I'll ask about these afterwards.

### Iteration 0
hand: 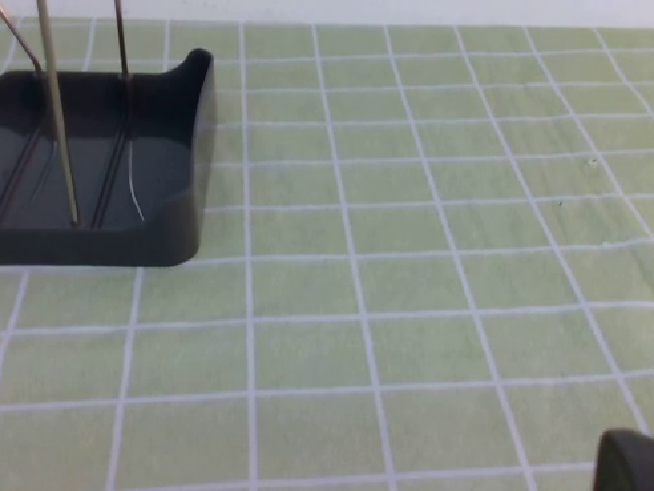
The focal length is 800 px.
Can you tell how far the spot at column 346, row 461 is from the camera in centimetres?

Approximately 30.1 cm

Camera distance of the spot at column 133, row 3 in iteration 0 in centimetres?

Approximately 56.8 cm

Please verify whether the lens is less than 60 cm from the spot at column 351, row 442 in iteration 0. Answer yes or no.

Yes


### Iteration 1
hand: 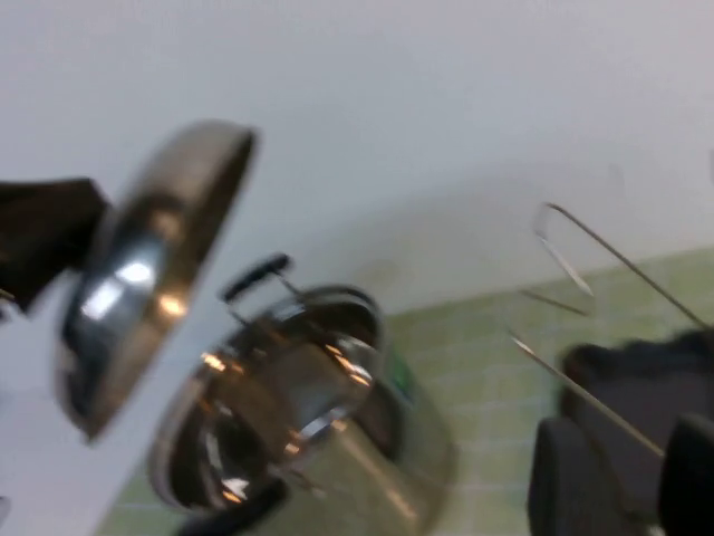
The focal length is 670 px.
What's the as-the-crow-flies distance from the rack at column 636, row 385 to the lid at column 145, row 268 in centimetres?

Approximately 37.6 cm

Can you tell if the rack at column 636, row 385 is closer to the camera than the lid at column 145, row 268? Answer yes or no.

No


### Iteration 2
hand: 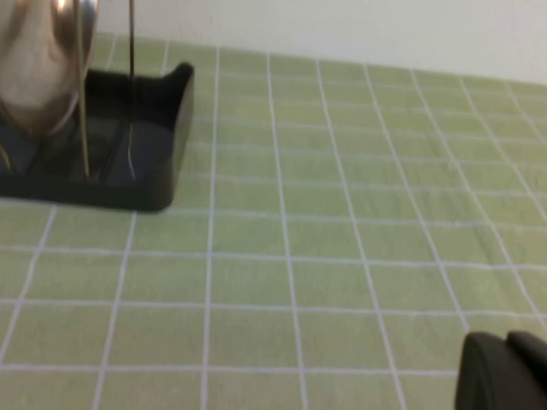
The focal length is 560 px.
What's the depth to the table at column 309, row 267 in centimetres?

Approximately 35.7 cm

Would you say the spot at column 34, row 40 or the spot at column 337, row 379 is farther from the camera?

The spot at column 34, row 40

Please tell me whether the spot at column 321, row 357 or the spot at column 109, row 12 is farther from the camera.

The spot at column 109, row 12


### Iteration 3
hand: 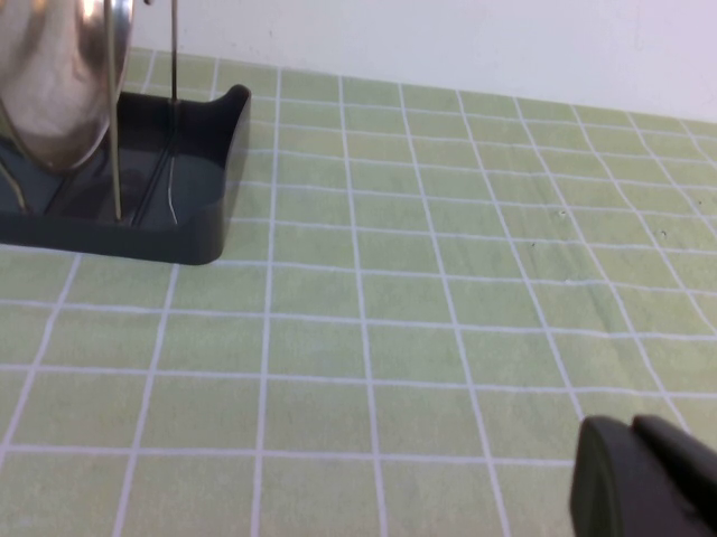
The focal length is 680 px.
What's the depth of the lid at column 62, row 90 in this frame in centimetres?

Approximately 35.5 cm

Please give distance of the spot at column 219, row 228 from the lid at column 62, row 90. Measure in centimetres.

Approximately 10.6 cm

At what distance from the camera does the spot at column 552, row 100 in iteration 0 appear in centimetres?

Approximately 52.5 cm

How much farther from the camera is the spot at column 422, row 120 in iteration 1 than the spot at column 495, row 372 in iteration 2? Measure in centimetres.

50.8 cm

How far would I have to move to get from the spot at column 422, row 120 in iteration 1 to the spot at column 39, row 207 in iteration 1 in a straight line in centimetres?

Approximately 34.4 cm

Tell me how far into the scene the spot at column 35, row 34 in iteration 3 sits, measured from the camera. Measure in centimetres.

Approximately 33.4 cm

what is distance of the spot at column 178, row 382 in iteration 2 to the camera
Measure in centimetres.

Approximately 27.9 cm

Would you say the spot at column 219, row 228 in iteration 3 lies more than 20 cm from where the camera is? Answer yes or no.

Yes

